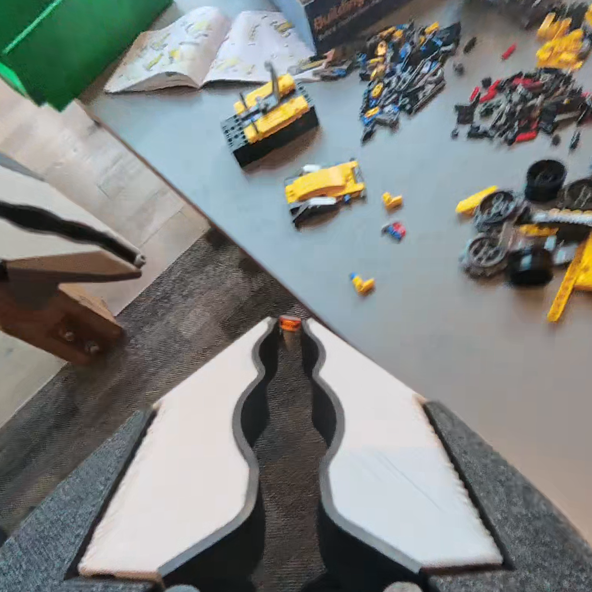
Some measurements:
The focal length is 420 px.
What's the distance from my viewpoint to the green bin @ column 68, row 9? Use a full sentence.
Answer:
Along the camera's viewing axis, the green bin @ column 68, row 9 is 68.0 cm out.
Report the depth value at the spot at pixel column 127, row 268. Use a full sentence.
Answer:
From the viewpoint of this photo, the spot at pixel column 127, row 268 is 24.0 cm away.
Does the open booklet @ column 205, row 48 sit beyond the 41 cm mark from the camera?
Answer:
Yes
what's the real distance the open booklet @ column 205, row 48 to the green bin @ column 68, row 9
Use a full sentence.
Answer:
The Euclidean distance from the open booklet @ column 205, row 48 to the green bin @ column 68, row 9 measures 20.7 cm.
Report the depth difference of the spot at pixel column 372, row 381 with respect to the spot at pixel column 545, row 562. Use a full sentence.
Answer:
Along the optical axis, the spot at pixel column 372, row 381 is offset behind the spot at pixel column 545, row 562 by 4.4 cm.
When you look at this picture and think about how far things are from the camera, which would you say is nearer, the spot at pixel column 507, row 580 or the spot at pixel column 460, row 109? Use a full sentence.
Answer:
Between the spot at pixel column 507, row 580 and the spot at pixel column 460, row 109, the one that comes first in depth is the spot at pixel column 507, row 580.
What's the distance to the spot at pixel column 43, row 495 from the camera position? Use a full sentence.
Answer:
The spot at pixel column 43, row 495 appears at a camera distance of 117.8 cm.
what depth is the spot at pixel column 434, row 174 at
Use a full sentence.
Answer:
The spot at pixel column 434, row 174 sits 44.1 cm from the camera.
